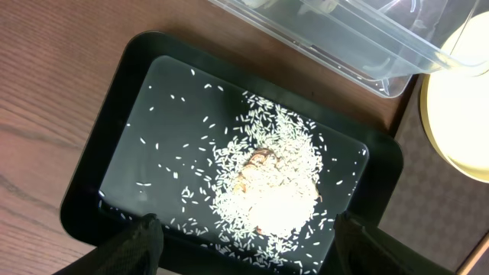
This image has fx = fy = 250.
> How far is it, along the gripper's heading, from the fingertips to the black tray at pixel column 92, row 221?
Approx. 10.3 cm.
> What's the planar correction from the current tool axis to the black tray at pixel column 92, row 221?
It's 14.5 cm left and 10.2 cm down in the gripper's frame.
